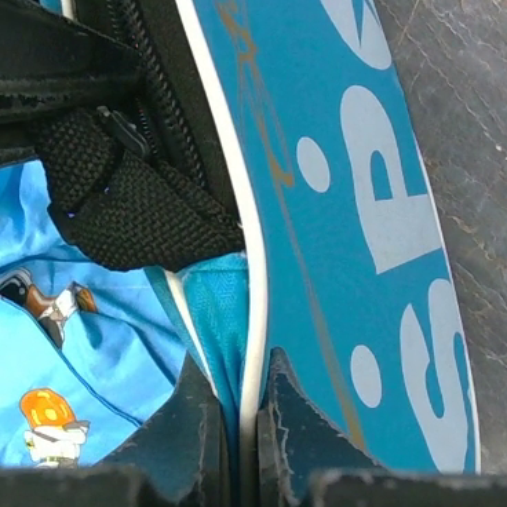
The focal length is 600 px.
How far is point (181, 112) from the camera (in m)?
0.10
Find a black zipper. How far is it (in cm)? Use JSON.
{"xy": [157, 106], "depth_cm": 10.4}
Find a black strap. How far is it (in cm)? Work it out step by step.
Pixel: (142, 219)
Edge pixels: (88, 256), (160, 161)
Size in the image = √((160 - 88)² + (256 - 161)²) = 119 px
Physical size ≈ 2.2 cm
Depth = focal length · physical size / size in the image = 600 · 2.2 / 119 = 11.1 cm
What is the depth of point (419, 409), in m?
0.21
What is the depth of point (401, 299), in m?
0.22
